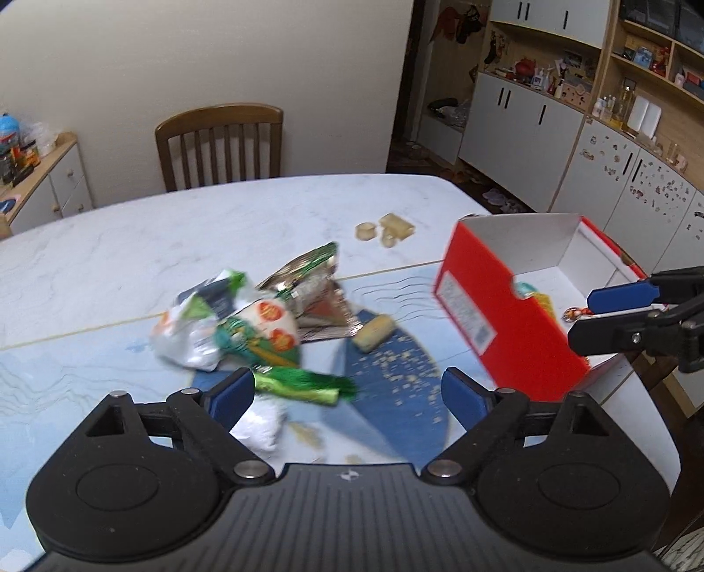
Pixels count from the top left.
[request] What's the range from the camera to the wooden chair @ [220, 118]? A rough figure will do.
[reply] 941 millimeters
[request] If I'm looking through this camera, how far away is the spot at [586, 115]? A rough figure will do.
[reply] 1347 millimeters
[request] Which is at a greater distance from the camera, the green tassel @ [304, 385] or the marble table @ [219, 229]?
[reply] the marble table
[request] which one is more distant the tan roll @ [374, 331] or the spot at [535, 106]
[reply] the spot at [535, 106]
